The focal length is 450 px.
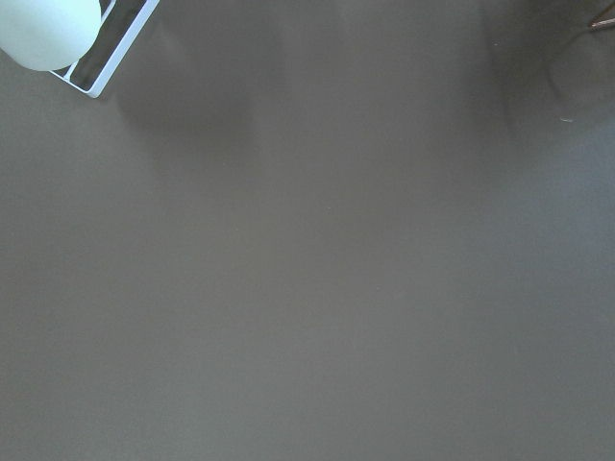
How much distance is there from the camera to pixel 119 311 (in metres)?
0.385

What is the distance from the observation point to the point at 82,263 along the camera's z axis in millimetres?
385

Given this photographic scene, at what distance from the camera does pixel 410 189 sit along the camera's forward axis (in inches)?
15.13

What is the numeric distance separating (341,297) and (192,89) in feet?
0.724

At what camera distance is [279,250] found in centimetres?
38.5

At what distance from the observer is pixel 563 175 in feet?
1.258

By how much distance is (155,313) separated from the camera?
385 mm

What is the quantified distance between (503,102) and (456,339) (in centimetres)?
20.8

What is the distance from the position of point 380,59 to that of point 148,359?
32.7cm

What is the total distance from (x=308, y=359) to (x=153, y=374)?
13.4 centimetres

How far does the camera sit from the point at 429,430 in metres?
0.382

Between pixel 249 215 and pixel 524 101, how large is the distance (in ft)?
0.841

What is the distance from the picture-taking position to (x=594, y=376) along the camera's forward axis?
38.1 cm

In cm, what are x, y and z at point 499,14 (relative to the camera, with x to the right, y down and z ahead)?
(16.6, -18.9, 38.6)

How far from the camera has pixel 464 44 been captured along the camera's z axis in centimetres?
38.6

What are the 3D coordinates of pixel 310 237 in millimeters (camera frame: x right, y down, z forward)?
(2, 4, 385)

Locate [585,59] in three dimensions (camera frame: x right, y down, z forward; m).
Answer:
(0.240, -0.151, 0.385)

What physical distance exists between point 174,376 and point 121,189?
0.550ft
